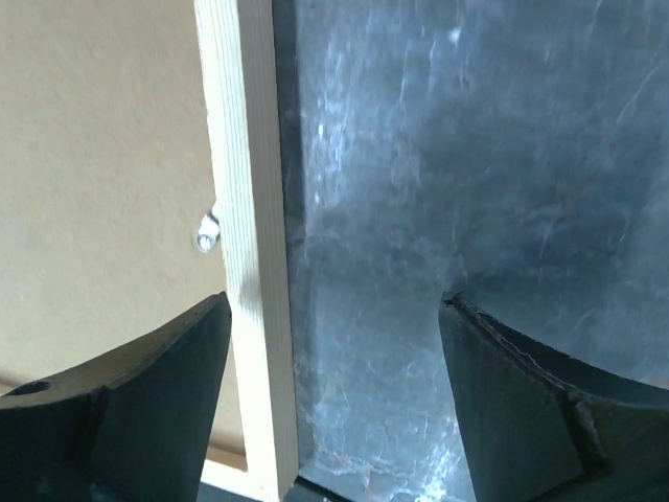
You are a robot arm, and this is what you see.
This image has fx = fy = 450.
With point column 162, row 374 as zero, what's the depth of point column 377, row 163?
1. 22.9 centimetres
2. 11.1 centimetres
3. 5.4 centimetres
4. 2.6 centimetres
3. 5.4 centimetres
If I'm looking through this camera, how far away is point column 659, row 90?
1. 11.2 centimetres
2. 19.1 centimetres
1. 11.2 centimetres
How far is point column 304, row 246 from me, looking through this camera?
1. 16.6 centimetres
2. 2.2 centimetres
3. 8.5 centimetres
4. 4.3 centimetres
1. 16.6 centimetres
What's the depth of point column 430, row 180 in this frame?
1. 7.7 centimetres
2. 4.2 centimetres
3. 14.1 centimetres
3. 14.1 centimetres
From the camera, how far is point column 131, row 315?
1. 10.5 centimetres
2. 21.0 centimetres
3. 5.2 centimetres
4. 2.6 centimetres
2. 21.0 centimetres
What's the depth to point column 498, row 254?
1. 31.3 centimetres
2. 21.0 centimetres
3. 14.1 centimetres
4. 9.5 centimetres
3. 14.1 centimetres
